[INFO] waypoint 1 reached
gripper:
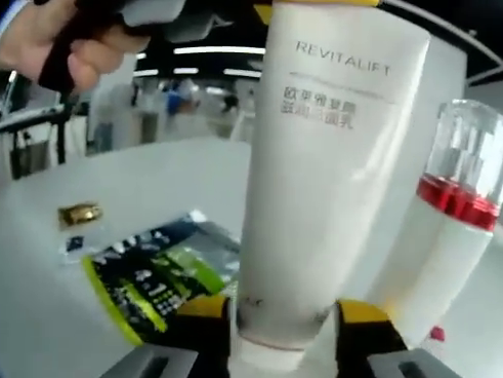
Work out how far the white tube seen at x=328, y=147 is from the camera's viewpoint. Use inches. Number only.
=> 2.2
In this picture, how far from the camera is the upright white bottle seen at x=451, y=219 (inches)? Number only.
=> 2.2
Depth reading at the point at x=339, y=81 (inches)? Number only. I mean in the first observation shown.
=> 2.0
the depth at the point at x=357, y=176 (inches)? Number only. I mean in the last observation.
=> 2.3
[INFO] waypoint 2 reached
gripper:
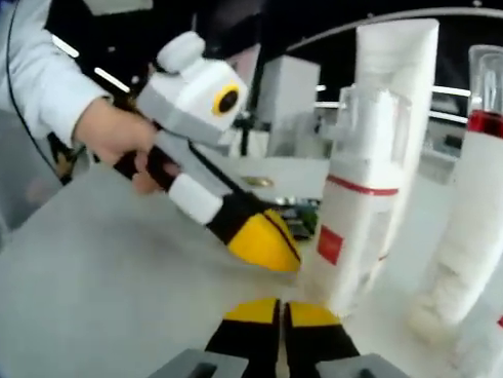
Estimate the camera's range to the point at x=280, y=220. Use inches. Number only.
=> 6.5
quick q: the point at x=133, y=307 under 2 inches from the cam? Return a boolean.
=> False
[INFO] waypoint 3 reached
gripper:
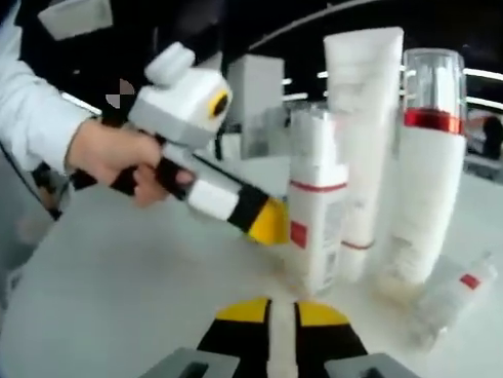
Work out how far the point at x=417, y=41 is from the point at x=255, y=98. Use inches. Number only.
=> 135.2
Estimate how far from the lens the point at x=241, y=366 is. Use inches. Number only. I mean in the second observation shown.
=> 2.0
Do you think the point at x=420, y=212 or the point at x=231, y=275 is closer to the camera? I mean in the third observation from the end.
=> point at x=420, y=212
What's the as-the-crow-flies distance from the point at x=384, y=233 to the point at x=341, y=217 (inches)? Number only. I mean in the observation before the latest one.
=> 0.9
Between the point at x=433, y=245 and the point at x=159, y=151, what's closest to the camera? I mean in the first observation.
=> point at x=433, y=245
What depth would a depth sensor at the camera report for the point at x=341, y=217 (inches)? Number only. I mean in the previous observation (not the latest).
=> 3.4
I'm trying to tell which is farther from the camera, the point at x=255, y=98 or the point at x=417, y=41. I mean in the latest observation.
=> point at x=255, y=98
